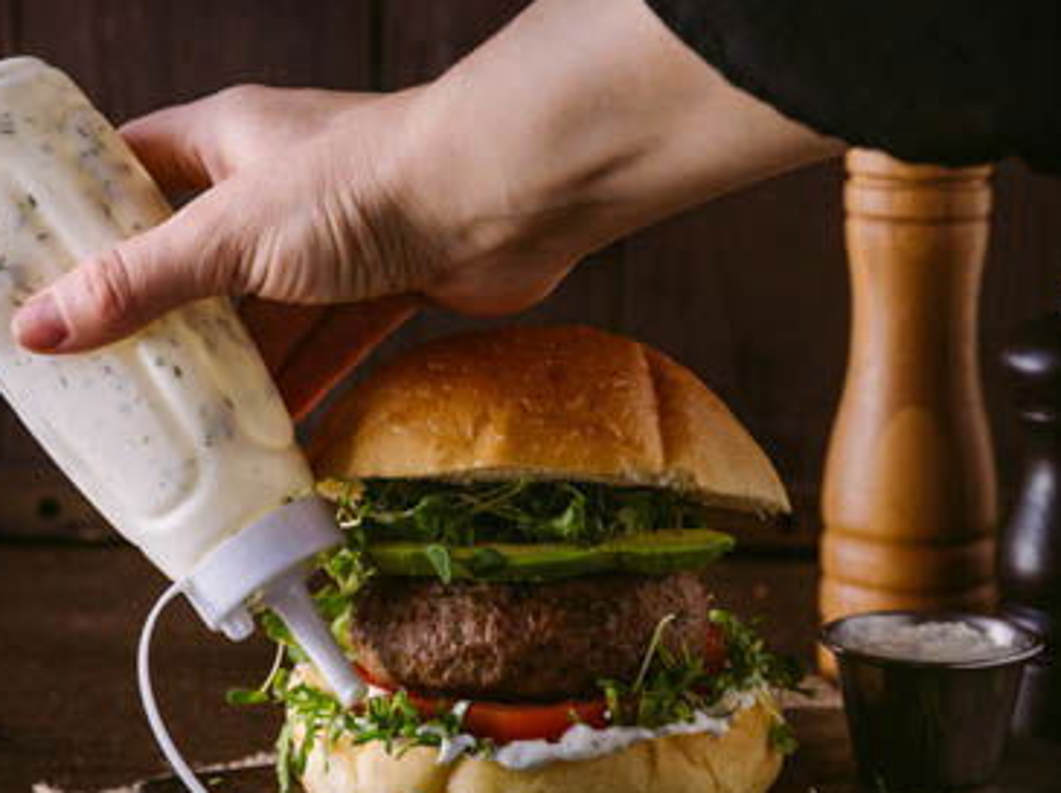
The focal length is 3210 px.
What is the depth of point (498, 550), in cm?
76.1
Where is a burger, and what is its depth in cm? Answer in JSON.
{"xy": [533, 605], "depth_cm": 76.8}
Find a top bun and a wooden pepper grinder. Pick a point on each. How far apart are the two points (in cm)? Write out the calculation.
Top bun: at (545, 416), depth ~ 77.3 cm
Wooden pepper grinder: at (908, 396), depth ~ 91.7 cm
Offset in the image plane ~ 10.1 cm
Depth offset = 91.7 - 77.3 = 14.4 cm
Straight-line distance = sqrt(offset in the image plane**2 + depth offset**2) = sqrt(10.1**2 + 14.4**2) = 17.6 cm
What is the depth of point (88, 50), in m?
1.161
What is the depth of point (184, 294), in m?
0.721
